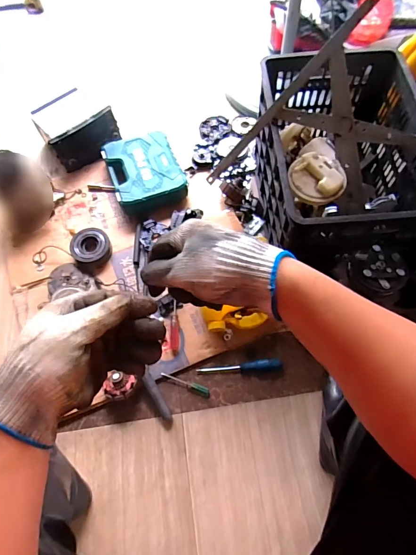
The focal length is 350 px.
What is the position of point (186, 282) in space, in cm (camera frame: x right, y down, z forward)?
(-1.8, 0.5, 30.3)

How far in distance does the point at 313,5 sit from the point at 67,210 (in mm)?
1049

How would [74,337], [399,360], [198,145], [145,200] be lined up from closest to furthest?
1. [399,360]
2. [74,337]
3. [145,200]
4. [198,145]

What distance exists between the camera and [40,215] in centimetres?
103.8

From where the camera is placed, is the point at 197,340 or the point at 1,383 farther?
the point at 197,340

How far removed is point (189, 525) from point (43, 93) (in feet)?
4.730

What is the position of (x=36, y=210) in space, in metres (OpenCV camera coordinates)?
(-0.505, -0.195, 1.041)

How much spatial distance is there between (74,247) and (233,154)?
48.3cm

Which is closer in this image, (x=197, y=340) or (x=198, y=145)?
(x=197, y=340)

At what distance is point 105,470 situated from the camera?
0.754 metres

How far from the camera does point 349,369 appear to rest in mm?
279

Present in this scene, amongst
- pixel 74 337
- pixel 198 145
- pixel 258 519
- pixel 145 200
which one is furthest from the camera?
pixel 198 145

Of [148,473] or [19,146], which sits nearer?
[148,473]

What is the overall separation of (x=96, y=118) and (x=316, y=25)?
0.754 metres

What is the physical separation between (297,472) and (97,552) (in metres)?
0.439

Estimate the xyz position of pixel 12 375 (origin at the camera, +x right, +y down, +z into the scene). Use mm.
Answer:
(-147, 74, 263)

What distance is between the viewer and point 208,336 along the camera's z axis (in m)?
0.863

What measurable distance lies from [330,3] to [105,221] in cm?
99.3

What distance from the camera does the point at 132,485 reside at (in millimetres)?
738

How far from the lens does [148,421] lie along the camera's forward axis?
0.797 m

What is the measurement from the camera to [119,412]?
2.647 ft

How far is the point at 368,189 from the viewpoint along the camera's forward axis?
82.2 cm

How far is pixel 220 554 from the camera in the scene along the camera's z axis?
2.257 feet
